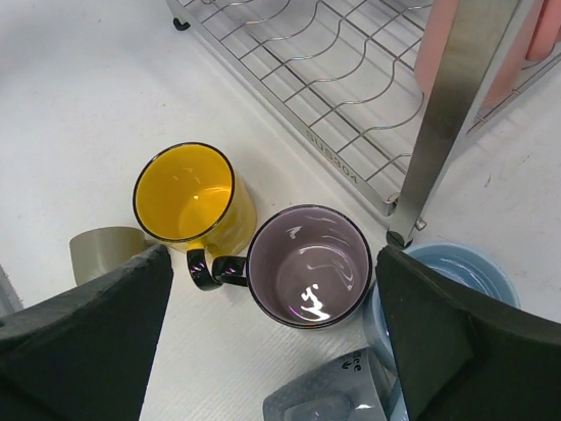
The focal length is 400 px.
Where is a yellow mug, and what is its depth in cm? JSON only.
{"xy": [193, 204], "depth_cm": 40.4}
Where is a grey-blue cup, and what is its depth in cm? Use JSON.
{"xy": [341, 405], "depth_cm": 26.1}
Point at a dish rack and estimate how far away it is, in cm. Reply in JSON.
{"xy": [327, 47], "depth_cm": 45.3}
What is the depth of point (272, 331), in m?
0.35
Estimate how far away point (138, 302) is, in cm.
11.4
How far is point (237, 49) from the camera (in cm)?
47.8
